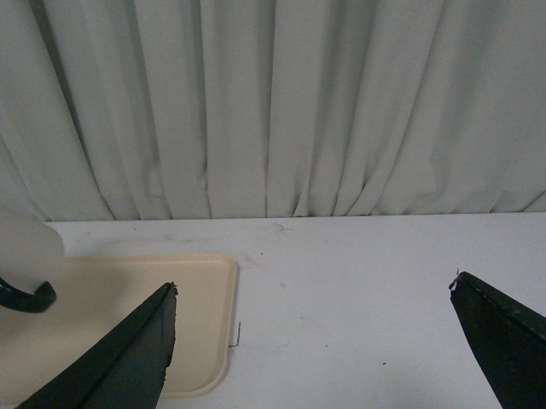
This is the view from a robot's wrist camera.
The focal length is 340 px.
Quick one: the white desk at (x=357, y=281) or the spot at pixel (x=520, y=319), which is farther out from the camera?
the white desk at (x=357, y=281)
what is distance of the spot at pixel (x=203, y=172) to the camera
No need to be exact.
approx. 56 centimeters
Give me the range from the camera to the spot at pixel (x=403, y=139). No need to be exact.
approx. 53 centimeters
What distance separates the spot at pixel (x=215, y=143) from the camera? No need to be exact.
approx. 52 centimeters
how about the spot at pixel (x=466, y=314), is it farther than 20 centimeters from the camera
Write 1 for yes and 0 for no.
0
